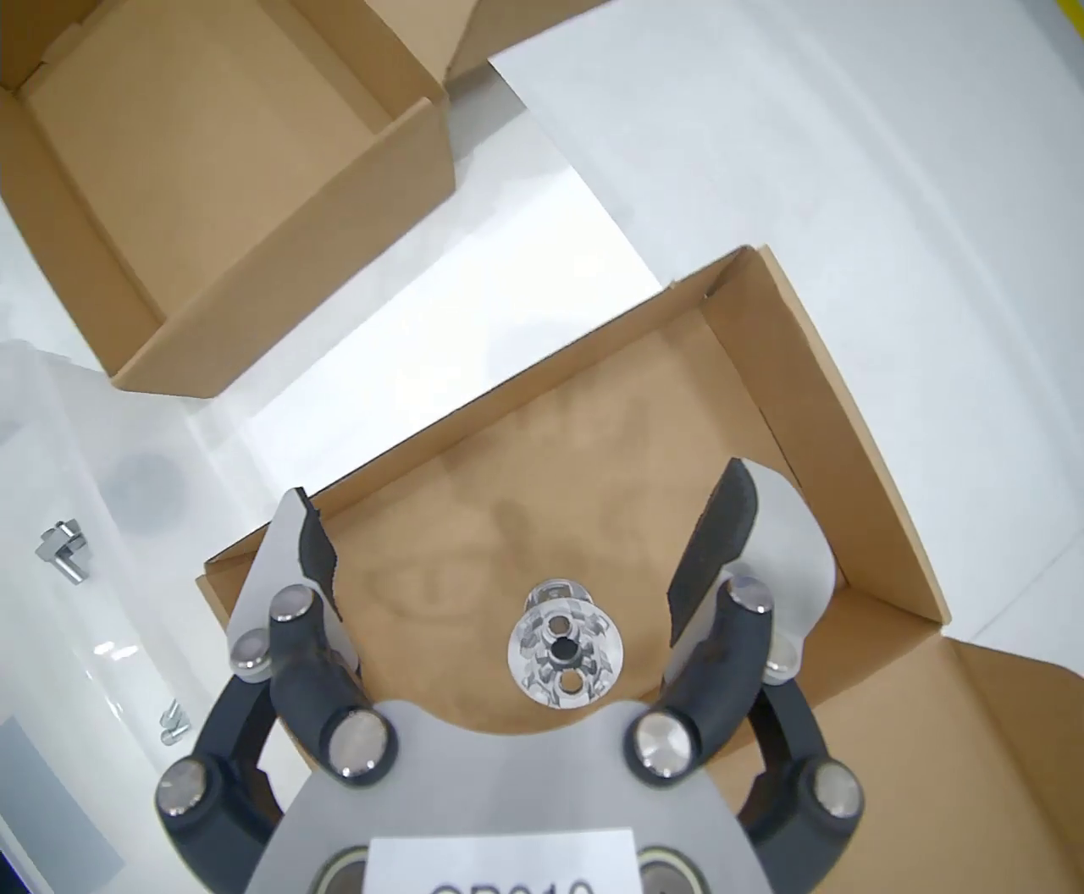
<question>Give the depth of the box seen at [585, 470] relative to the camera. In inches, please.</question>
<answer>10.0 in, roughly.</answer>
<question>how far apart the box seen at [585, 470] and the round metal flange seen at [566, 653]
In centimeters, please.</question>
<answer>Estimated: 10.3 cm.</answer>
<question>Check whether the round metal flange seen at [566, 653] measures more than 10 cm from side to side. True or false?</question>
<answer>False</answer>
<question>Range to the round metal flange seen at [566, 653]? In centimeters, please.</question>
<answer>It's about 20.4 cm away.</answer>
